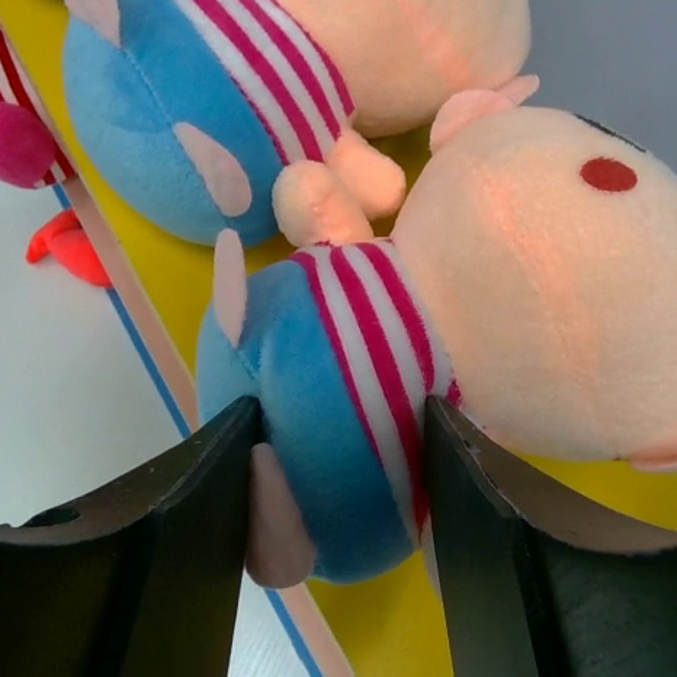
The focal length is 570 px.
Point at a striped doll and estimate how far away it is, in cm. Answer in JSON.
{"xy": [204, 99], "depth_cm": 15.7}
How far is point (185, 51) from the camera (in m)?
0.16
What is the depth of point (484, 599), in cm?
8.6
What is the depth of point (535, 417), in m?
0.14
